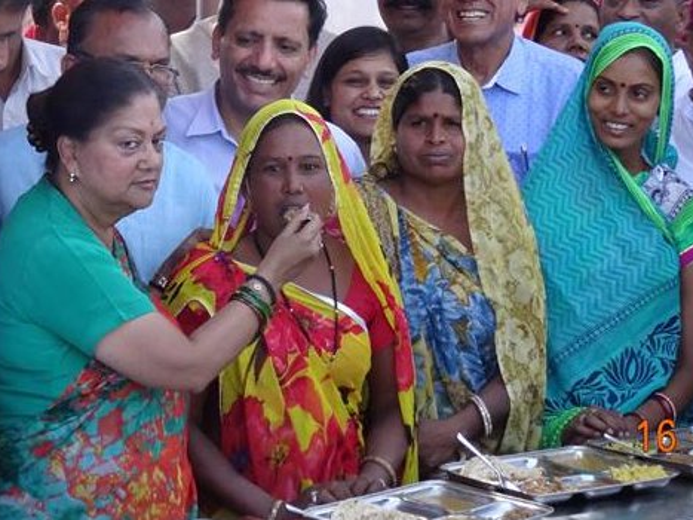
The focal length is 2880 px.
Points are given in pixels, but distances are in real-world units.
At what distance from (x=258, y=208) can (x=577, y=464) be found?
1030 mm

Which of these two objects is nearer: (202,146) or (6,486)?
(6,486)

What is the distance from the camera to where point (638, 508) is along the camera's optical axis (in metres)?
6.48

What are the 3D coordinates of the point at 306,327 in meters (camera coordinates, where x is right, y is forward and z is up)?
(-0.09, 6.57, -0.15)

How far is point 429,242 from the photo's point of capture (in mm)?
7358

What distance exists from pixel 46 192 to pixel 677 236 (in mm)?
2540

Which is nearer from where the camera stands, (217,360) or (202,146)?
(217,360)

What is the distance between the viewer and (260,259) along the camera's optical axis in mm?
6705

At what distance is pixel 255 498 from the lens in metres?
6.26

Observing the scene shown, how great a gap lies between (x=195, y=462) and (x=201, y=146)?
195cm

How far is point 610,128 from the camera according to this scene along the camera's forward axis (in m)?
7.82

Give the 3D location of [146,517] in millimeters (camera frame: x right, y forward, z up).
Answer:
(-396, 5688, -508)

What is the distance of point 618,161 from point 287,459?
1814 millimetres

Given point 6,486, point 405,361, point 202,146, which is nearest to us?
point 6,486

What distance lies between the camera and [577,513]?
6400 mm

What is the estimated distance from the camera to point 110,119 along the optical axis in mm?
5727

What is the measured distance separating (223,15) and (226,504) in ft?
7.80

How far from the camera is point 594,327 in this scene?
25.2 feet

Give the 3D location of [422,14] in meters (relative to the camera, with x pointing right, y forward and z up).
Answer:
(0.27, 10.24, 0.87)

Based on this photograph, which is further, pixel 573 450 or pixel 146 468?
pixel 573 450

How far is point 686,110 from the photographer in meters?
9.16

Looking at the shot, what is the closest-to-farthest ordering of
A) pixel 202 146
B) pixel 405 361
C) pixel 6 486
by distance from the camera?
pixel 6 486 → pixel 405 361 → pixel 202 146

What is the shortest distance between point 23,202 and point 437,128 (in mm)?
1952
